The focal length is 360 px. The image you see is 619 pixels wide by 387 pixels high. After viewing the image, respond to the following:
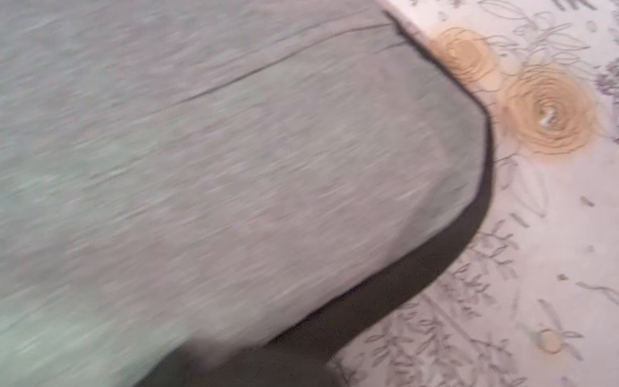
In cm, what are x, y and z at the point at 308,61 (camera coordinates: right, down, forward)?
(-0.1, -4.2, 12.6)

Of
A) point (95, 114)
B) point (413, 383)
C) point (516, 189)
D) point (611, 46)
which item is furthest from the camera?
point (611, 46)

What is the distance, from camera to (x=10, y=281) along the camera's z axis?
0.08 m

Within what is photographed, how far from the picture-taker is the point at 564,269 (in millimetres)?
145

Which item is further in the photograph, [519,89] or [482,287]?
[519,89]

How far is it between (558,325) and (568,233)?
0.111 ft

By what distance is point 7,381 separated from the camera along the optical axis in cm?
7.5

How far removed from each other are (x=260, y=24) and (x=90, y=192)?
3.02 inches

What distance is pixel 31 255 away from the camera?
86 millimetres

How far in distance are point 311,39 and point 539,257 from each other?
116mm

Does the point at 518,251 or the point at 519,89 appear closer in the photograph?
the point at 518,251

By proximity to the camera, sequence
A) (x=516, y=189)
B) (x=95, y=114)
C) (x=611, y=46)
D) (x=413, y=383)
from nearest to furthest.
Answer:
1. (x=95, y=114)
2. (x=413, y=383)
3. (x=516, y=189)
4. (x=611, y=46)

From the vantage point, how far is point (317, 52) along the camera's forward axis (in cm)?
12.9

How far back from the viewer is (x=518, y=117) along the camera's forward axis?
6.39 inches

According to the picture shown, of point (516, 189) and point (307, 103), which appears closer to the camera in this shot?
point (307, 103)

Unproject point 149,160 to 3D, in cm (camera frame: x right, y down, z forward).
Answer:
(-4.7, -0.9, 10.0)

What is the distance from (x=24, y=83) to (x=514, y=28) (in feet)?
0.65

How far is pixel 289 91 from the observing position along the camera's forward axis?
11.8 centimetres

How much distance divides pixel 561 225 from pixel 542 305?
3.1cm

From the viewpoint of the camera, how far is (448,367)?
0.13m

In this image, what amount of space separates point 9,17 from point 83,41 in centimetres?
2.5

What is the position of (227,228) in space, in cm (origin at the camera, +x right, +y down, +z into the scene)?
(-2.3, 0.9, 9.8)

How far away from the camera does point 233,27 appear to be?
0.12m
